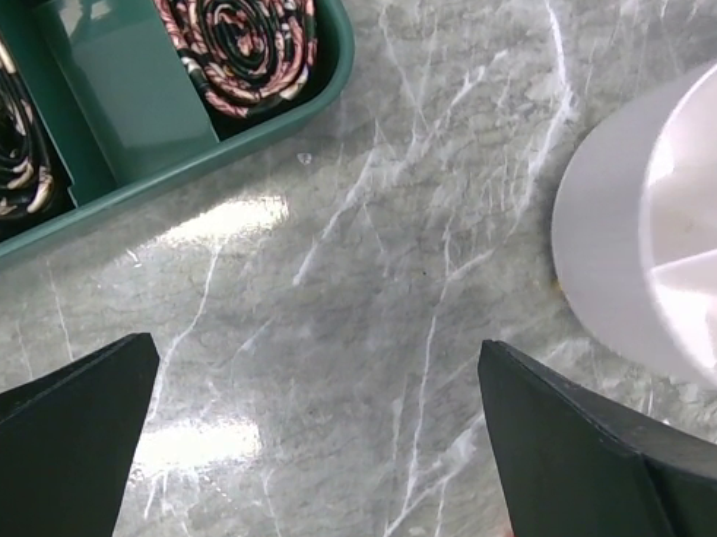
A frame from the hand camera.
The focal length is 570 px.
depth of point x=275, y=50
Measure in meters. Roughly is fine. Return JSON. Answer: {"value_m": 0.26}
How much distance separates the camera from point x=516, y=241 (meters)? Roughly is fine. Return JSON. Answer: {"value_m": 0.32}
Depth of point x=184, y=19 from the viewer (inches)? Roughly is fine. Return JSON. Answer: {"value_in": 9}
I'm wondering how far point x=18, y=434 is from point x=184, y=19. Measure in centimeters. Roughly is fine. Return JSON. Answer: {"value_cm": 20}
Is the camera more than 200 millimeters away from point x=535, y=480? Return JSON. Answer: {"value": false}
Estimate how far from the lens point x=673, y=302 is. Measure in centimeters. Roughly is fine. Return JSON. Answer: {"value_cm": 23}
